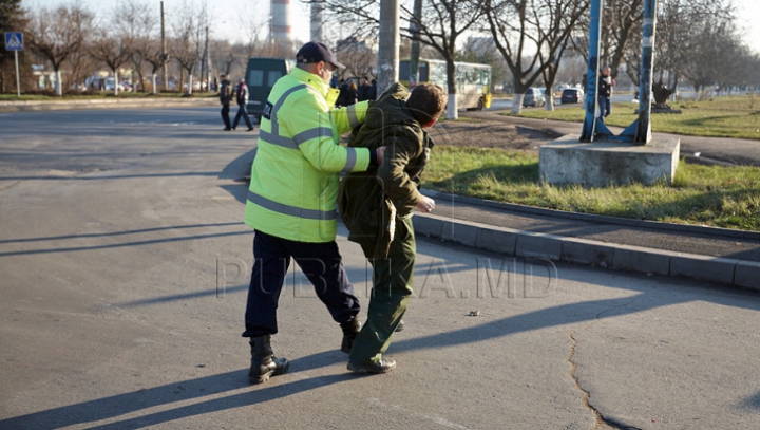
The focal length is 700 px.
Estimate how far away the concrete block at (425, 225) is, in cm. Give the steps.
Edges: (412, 222), (442, 227)
Actual span: about 33.6 cm
Span in pixels = sqrt((442 - 412)^2 + (227 - 222)^2) = 30 px
Distance from the camera = focal length * actual span / span in pixels = 700 * 33.6 / 30 = 784.0 cm
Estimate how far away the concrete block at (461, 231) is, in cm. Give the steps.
Edges: (442, 227), (476, 235)
Actual span: about 37.9 cm
Span in pixels = sqrt((476 - 442)^2 + (235 - 227)^2) = 35 px
Distance from the camera = focal length * actual span / span in pixels = 700 * 37.9 / 35 = 758.0 cm
